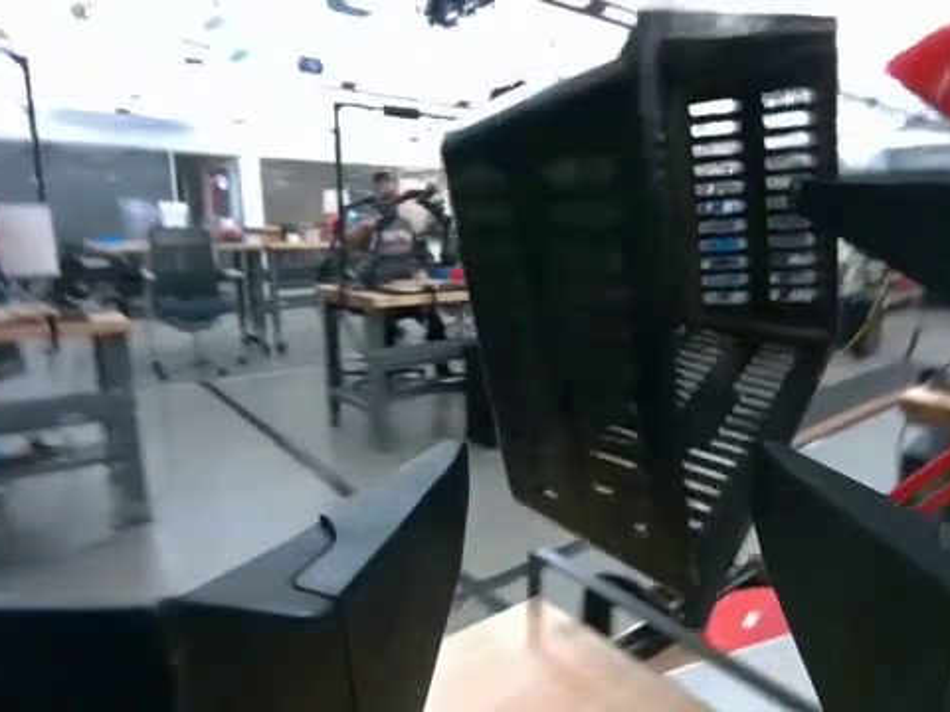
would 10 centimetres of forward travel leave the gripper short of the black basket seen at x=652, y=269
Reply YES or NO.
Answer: NO
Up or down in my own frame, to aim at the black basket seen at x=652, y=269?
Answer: up
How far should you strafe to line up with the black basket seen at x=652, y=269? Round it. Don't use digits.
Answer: right by one centimetre
